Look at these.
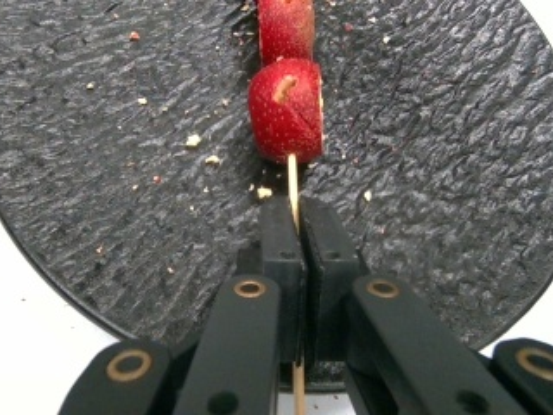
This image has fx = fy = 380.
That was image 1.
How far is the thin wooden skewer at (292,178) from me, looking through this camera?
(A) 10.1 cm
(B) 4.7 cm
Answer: A
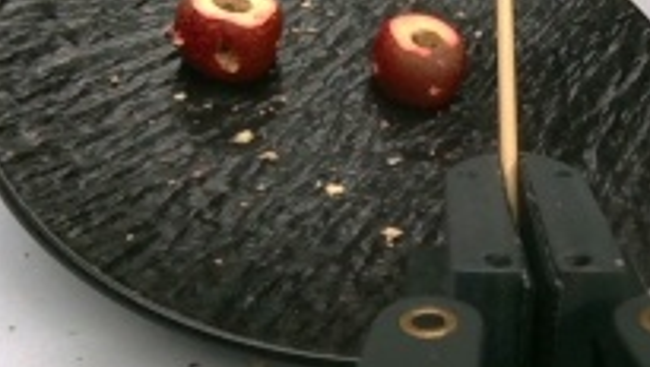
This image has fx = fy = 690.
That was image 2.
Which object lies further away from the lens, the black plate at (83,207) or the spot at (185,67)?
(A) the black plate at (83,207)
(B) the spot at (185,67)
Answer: B
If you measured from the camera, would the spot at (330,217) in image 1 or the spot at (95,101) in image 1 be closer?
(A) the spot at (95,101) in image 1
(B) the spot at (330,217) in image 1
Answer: B
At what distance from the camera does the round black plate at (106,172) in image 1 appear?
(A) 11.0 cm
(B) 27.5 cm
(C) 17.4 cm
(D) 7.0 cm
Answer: A
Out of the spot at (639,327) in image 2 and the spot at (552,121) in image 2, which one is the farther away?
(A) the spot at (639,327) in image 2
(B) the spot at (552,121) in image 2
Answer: B
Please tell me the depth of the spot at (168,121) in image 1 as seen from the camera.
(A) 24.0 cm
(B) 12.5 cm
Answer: B
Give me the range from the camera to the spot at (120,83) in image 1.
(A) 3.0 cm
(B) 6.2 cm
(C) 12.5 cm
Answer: C
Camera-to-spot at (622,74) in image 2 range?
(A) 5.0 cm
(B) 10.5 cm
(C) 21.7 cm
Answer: C
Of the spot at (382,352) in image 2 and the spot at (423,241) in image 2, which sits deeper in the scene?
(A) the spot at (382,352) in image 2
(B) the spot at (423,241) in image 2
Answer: B
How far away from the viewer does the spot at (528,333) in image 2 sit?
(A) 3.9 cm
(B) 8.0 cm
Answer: B
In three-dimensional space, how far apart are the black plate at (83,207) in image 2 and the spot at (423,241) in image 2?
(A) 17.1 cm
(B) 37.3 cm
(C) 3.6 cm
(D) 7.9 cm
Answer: D
